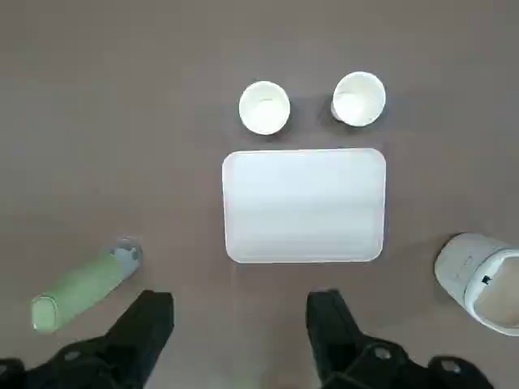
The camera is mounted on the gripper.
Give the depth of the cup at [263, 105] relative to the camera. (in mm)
approx. 514 mm
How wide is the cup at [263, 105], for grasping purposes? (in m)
approx. 0.081 m
